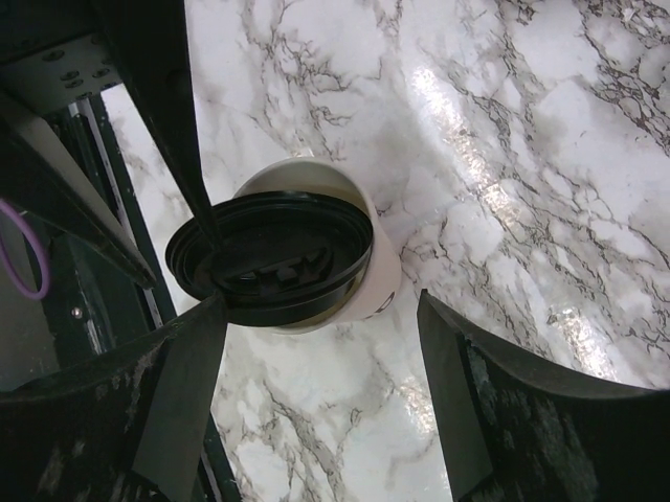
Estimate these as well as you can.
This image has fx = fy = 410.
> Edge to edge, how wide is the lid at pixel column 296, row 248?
3.5 inches
